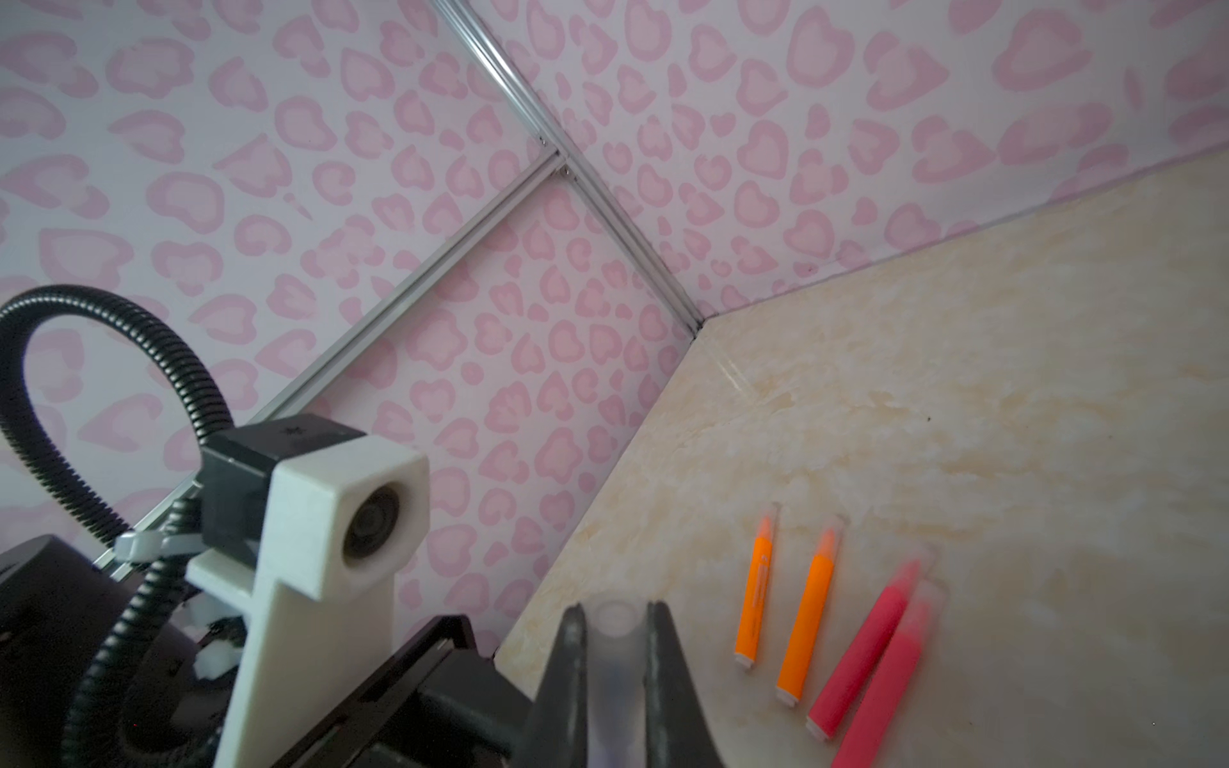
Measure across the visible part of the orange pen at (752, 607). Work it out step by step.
Real span: about 13.8 cm
Edge pixels: (743, 665), (771, 503)
Apparent span = sqrt((771 - 743)^2 + (665 - 503)^2) = 164 px
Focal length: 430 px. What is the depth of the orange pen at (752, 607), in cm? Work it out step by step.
Depth = focal length * real span / apparent span = 430 * 13.8 / 164 = 36.2 cm
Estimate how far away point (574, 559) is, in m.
0.591
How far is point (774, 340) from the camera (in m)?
0.610
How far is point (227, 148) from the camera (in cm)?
54.6
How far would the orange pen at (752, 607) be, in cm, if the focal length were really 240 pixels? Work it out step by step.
Depth = focal length * real span / apparent span = 240 * 13.8 / 164 = 20.2 cm
